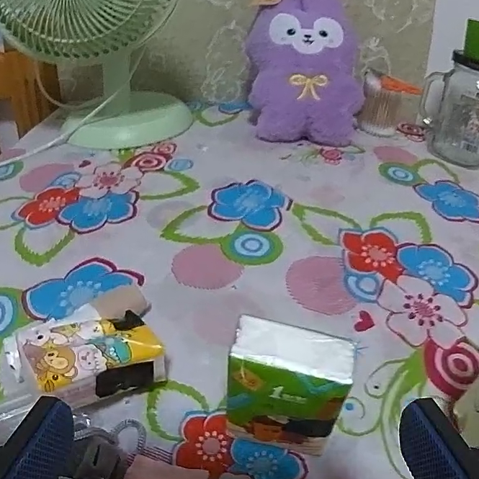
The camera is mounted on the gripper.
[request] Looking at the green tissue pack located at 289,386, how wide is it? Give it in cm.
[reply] 5.2
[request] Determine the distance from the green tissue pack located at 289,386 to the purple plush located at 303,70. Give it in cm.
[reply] 42.1
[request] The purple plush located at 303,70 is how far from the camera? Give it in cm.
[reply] 47.8
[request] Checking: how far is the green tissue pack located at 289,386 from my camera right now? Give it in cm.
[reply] 18.1
